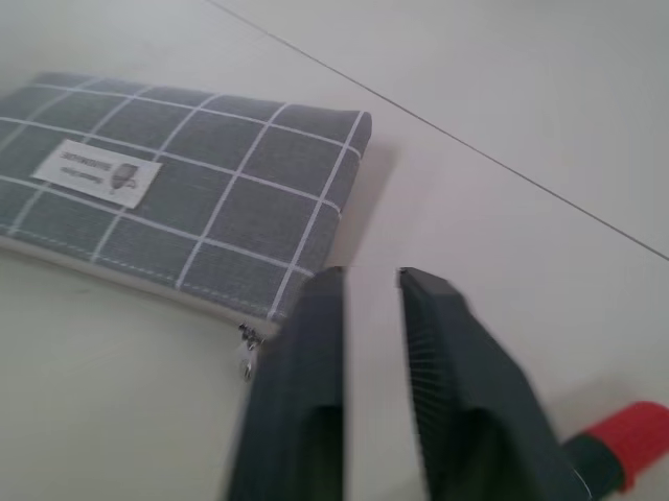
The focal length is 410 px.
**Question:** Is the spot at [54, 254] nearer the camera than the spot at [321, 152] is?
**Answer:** yes

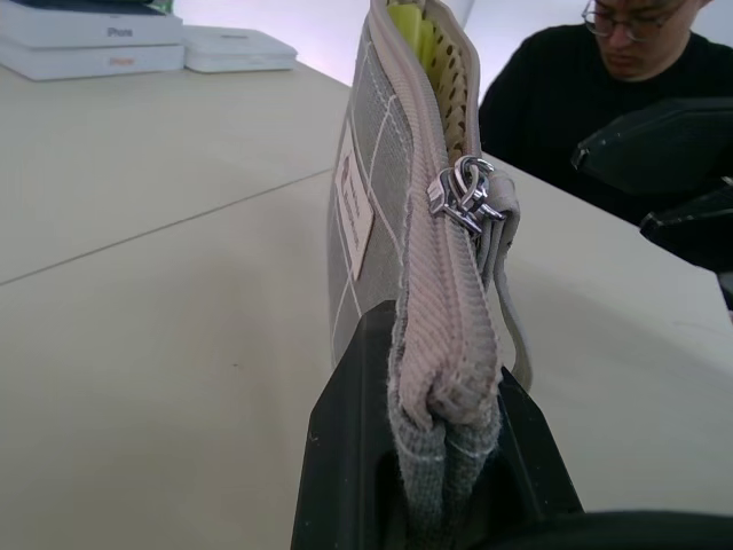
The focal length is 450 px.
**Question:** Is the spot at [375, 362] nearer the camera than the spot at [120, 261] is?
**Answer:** yes

